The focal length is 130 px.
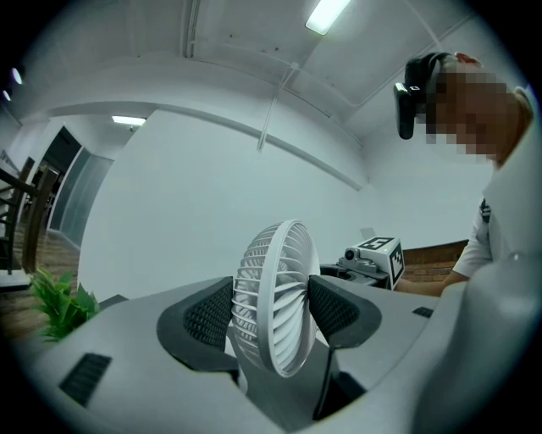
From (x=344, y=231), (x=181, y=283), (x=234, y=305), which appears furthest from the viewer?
(x=344, y=231)

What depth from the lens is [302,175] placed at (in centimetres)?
107.2

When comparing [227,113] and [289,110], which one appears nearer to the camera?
[227,113]

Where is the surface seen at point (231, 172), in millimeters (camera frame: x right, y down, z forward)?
(-265, -301, 843)

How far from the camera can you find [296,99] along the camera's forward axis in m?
1.294

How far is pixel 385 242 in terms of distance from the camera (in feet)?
0.590

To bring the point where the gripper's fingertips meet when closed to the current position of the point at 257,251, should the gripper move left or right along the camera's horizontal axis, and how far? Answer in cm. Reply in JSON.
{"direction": "left", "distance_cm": 1.8}

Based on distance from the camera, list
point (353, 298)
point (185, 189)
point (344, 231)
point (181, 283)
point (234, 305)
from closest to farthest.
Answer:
point (353, 298) → point (234, 305) → point (181, 283) → point (185, 189) → point (344, 231)

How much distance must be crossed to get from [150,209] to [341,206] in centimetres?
153.9

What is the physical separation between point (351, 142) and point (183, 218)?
213.7cm

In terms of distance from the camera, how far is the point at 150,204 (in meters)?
0.607

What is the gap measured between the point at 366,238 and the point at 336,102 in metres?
1.824

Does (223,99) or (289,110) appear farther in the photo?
(289,110)

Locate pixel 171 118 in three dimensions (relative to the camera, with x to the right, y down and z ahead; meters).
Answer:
(-0.813, -0.810, 0.750)

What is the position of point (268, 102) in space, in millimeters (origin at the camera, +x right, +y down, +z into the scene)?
(-20, -1193, 1098)

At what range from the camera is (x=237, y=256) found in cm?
74.2

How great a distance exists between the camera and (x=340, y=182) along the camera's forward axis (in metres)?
1.265

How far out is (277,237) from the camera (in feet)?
0.304

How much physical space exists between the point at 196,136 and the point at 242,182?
518mm

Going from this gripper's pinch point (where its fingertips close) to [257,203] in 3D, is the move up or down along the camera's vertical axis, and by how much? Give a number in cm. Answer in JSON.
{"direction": "up", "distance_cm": 14.2}

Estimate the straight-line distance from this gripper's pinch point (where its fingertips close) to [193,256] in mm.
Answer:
719

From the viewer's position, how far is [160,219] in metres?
0.618

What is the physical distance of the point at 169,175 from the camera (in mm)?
684

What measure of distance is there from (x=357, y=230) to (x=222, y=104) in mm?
1800

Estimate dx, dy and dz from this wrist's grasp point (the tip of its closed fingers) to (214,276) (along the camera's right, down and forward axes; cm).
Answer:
(-32.6, 29.6, 55.7)

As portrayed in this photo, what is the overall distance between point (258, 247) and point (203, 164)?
0.899 meters

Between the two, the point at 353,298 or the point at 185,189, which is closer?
the point at 353,298
